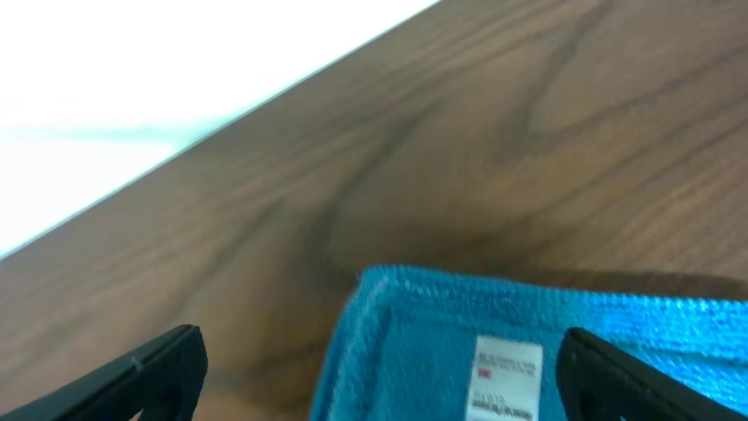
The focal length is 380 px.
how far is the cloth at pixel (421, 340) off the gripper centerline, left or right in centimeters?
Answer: About 1.7cm to the right, I think.
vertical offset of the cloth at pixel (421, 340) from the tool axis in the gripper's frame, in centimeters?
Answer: Shift 3.2cm down.
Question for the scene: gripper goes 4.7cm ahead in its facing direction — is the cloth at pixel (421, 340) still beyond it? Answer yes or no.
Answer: no
